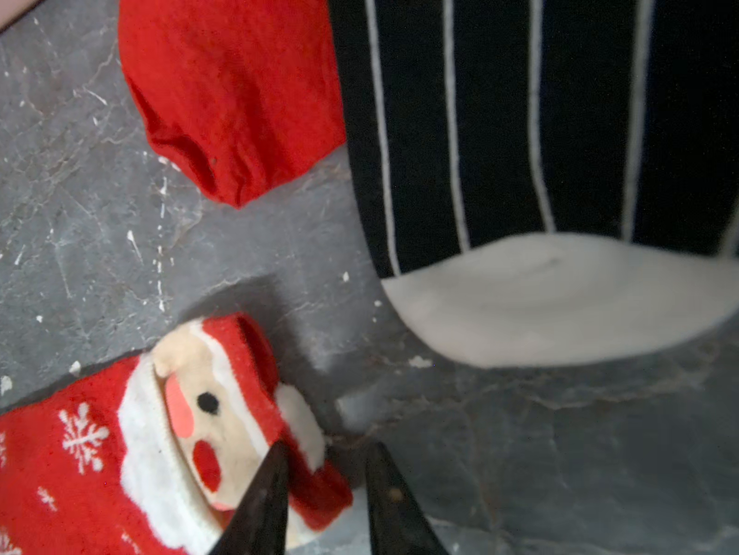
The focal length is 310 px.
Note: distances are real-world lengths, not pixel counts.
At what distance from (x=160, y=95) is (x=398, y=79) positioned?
7.3 cm

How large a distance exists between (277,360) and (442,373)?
5.2 centimetres

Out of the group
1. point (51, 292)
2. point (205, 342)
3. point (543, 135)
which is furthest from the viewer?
point (51, 292)

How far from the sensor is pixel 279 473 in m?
0.076

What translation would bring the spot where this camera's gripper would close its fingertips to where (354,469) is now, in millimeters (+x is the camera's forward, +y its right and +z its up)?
(6, 6, -7)

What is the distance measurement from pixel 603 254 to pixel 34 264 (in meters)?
0.198

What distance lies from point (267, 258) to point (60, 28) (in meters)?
0.112

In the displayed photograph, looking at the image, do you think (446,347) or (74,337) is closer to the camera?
(446,347)

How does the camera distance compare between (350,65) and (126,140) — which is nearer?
(350,65)

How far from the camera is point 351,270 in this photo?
0.092m

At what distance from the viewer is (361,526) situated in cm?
10.2

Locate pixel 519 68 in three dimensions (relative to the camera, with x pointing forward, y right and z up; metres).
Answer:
(0.069, 0.030, 0.040)

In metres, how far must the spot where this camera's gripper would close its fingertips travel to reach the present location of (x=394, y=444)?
0.019

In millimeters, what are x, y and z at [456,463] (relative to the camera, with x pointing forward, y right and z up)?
(94, 25, -50)

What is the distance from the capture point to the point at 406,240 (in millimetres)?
80

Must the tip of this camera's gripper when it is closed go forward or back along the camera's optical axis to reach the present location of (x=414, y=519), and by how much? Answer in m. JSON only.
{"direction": "back", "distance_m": 0.029}

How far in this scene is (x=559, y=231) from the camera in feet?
0.240

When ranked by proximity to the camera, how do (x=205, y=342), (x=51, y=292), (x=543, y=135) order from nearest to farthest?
(x=543, y=135) < (x=205, y=342) < (x=51, y=292)

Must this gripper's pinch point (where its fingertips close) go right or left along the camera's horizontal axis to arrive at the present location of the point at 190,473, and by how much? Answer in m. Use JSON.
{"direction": "left", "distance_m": 0.050}

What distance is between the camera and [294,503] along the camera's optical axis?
6.8 cm

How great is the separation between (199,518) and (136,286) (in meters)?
0.080

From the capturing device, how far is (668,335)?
73 mm

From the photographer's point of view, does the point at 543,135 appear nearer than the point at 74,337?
Yes

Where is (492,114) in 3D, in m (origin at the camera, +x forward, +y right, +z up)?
(0.070, 0.026, 0.032)

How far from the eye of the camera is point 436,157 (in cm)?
7.4

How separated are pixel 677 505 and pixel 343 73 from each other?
0.419 feet

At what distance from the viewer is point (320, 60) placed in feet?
0.270
